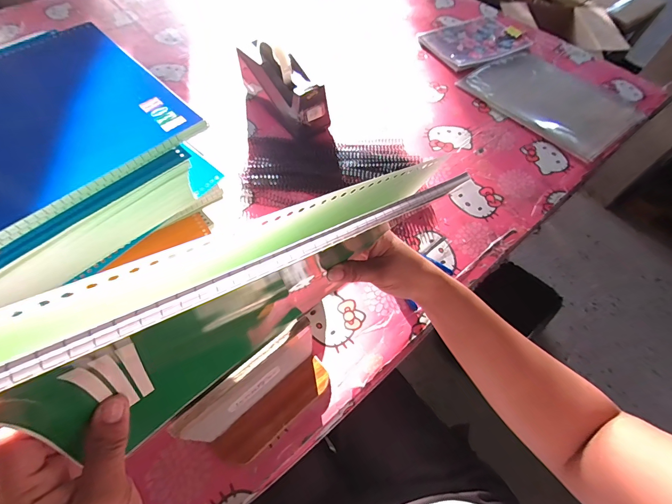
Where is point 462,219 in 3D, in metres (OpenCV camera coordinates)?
(0.204, -0.052, 0.544)

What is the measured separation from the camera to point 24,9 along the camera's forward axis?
0.824 meters

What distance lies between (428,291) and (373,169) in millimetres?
288

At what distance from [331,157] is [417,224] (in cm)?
18.0

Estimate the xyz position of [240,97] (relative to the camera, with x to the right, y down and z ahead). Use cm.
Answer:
(-19.3, -30.9, 67.5)

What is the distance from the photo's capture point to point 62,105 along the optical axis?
0.290 meters

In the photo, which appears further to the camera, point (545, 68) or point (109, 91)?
point (545, 68)

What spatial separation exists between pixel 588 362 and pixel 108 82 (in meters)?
1.604

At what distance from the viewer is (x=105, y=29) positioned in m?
0.775

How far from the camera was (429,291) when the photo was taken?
31.7 centimetres

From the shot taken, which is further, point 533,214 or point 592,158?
point 592,158

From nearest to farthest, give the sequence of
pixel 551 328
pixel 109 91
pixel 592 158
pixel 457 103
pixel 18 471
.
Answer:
pixel 18 471 < pixel 109 91 < pixel 592 158 < pixel 457 103 < pixel 551 328

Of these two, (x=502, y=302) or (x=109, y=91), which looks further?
(x=502, y=302)

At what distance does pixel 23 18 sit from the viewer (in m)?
0.799

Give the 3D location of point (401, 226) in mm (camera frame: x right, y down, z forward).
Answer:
(104, -40, 531)

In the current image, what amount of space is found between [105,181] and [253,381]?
0.748 ft

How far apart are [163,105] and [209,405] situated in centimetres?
26.4

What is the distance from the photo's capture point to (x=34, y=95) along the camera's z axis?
29.5 cm

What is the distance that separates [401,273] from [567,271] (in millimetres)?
1474

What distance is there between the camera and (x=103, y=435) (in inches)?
7.34

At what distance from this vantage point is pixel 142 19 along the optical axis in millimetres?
814

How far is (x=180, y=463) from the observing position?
0.362 metres

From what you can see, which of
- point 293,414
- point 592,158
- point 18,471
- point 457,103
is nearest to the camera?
point 18,471
